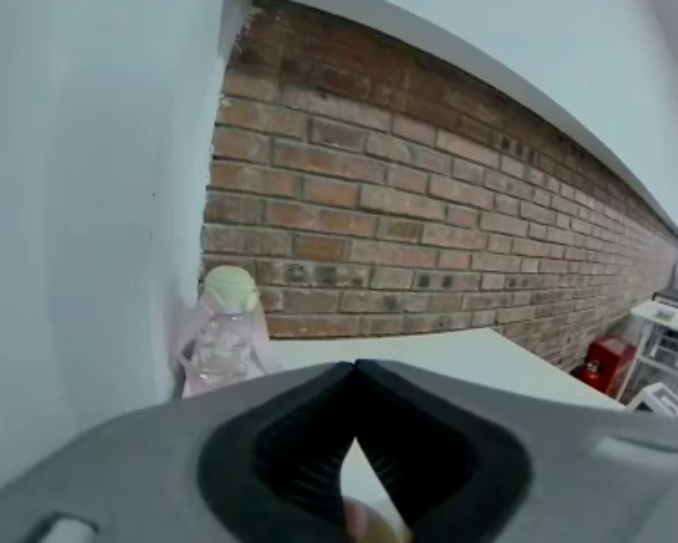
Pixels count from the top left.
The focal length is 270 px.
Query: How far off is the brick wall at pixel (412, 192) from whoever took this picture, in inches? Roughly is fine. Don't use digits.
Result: twenty-three inches
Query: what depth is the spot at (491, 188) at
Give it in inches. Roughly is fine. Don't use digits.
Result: twenty-six inches
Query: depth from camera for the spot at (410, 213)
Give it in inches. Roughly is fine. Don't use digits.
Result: twenty-four inches
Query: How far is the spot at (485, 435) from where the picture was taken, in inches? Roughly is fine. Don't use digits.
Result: two inches
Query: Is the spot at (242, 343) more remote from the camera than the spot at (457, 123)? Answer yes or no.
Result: no
